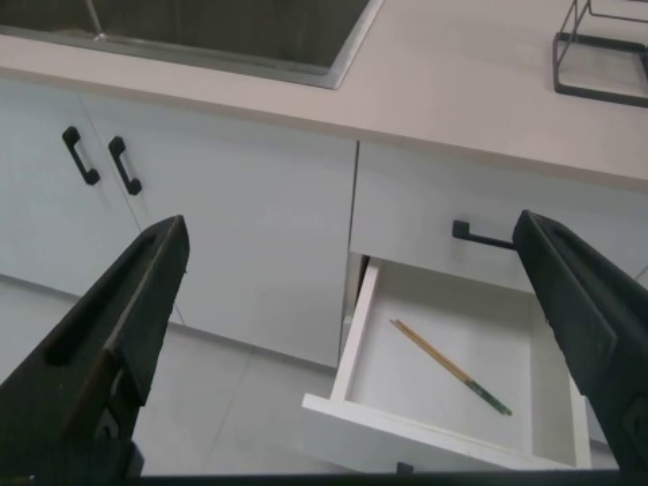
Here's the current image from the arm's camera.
Between the surface at (647, 340) and the surface at (629, 240), which is nearer the lens?
Answer: the surface at (647, 340)
Tell me the distance between the camera and the surface at (359, 115). Roughly is fine.
Answer: 48 cm
Which is the far one, the surface at (19, 340) or the surface at (424, 50)?
Answer: the surface at (19, 340)
Report the depth value at the surface at (54, 344). Roughly is fine.
Answer: 8 cm
How far off is the surface at (629, 240) from the surface at (19, 340)? Roughly is fine.
Answer: 130 cm
In this picture, how far from the camera is the surface at (327, 159)? Roughly is fine.
Answer: 53 cm
For the log: distance between the surface at (359, 115) and the surface at (424, 50)? Roughly is fine.
Answer: 19 cm
